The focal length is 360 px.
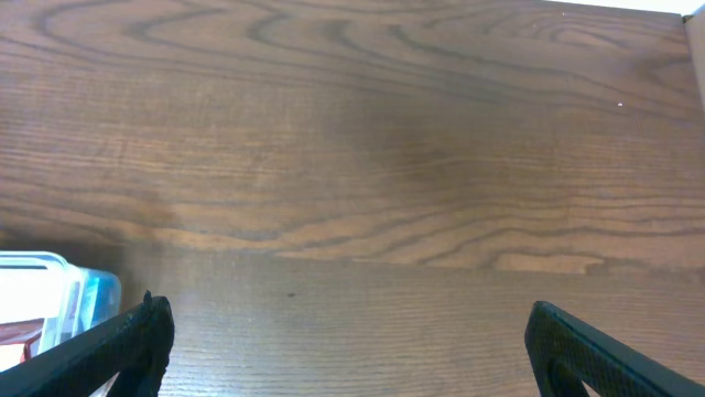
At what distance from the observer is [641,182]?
403mm

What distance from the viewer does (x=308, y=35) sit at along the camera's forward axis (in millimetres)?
424

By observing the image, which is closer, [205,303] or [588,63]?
[205,303]

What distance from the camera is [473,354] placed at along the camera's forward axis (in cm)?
34.2

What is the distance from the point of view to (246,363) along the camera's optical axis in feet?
1.074

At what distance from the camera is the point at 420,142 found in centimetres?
39.7

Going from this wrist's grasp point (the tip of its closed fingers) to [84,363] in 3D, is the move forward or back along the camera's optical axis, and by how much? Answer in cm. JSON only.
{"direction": "back", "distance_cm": 3.0}

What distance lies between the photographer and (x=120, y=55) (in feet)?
1.312

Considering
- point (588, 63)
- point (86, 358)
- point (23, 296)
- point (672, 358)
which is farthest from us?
point (588, 63)

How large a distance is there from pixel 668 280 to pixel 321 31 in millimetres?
471

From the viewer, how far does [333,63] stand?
416mm

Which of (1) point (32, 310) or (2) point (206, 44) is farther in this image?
(2) point (206, 44)

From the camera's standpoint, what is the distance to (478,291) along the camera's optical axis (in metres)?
0.358

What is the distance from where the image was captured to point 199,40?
412 mm

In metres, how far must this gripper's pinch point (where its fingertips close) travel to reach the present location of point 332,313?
0.261

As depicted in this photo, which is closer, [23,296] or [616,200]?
[23,296]

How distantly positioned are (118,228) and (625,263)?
52.4cm

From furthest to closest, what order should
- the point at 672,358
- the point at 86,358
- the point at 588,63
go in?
1. the point at 588,63
2. the point at 672,358
3. the point at 86,358

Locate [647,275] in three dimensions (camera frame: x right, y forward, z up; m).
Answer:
(0.315, 0.375, -0.083)

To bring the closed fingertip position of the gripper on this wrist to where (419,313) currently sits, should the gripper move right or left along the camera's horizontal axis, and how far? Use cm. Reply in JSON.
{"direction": "right", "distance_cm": 6.8}

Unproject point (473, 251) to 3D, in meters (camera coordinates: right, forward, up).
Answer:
(0.128, 0.368, -0.057)

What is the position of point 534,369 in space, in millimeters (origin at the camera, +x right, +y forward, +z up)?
(48, 92, -45)

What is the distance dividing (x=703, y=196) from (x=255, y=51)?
539 mm

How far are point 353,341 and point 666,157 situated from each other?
418 millimetres

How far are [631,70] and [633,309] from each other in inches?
11.48

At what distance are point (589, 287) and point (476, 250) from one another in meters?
0.124

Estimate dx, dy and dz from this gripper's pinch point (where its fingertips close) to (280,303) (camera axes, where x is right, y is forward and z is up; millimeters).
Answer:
(-66, 248, -68)
